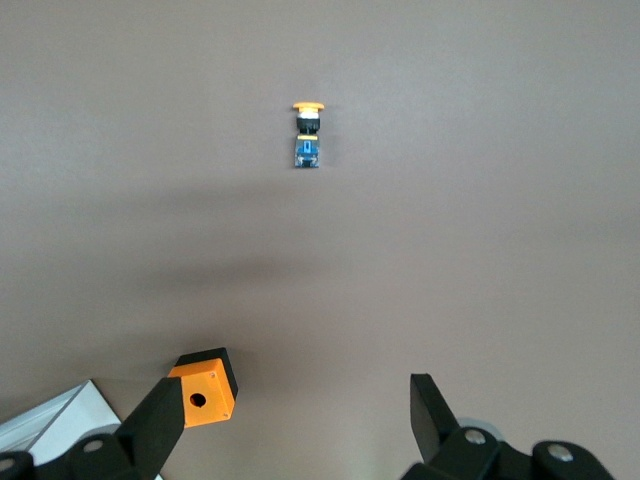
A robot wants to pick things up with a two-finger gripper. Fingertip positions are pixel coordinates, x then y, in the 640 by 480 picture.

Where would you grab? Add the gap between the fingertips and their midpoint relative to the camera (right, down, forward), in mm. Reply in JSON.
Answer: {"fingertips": [[289, 136], [327, 136]], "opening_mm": 48, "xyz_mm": [-18, -132, 488]}

